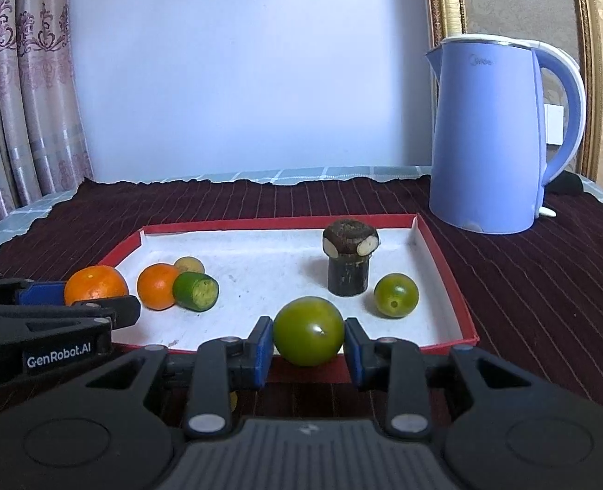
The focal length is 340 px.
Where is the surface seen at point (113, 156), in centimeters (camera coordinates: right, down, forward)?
(-68.0, -31.6, 108.5)

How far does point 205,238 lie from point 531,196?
1.276 feet

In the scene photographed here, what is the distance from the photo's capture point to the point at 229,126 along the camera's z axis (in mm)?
922

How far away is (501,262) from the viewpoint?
0.302m

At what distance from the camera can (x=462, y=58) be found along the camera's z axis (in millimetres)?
314

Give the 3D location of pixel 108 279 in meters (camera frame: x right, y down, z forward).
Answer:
(-0.117, 0.021, 0.186)

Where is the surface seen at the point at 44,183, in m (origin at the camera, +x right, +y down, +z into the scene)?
(-0.928, -0.215, 0.977)

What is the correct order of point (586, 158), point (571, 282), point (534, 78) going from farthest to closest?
point (586, 158) > point (534, 78) > point (571, 282)

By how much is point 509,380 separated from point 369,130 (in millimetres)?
829

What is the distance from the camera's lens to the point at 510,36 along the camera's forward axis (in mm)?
530

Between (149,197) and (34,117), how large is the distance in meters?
0.805

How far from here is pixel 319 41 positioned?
2.466 ft

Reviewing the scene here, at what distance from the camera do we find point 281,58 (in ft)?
2.614

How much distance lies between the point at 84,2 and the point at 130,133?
1.930 feet

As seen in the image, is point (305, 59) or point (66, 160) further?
point (66, 160)

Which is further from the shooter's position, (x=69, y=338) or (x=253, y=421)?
(x=69, y=338)

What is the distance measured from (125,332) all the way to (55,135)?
1181 millimetres

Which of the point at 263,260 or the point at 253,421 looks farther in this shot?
the point at 263,260

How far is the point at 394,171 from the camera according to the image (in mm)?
610

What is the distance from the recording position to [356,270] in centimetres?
26.8

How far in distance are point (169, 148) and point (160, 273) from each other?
84.8 centimetres

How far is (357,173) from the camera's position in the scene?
2.010 ft

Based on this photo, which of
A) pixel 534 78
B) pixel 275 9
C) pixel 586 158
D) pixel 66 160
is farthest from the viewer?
pixel 66 160
